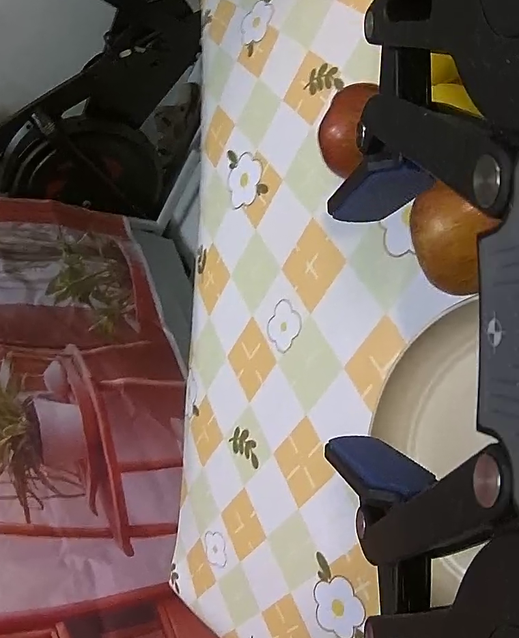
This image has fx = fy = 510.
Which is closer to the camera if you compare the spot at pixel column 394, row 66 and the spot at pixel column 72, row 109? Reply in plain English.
Should be the spot at pixel column 394, row 66.
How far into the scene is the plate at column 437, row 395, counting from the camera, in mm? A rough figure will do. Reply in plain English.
About 298 millimeters from the camera.
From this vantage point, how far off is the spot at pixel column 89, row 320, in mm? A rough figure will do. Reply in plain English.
It's about 1082 millimeters away.
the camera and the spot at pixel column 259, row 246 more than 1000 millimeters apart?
no
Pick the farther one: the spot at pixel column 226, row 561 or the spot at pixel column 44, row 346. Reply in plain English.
The spot at pixel column 44, row 346 is farther.
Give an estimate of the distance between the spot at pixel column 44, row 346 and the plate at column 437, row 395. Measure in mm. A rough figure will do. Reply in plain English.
Around 856 millimeters.
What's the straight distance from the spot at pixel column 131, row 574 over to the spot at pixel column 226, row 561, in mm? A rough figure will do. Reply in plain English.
Close to 333 millimeters.
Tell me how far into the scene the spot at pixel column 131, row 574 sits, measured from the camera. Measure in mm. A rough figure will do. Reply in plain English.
711 millimeters, roughly.
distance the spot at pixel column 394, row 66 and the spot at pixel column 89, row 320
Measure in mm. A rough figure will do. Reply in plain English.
That's roughly 1074 millimeters.
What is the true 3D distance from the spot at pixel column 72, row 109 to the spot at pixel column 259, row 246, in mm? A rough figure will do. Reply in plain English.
It's about 1099 millimeters.
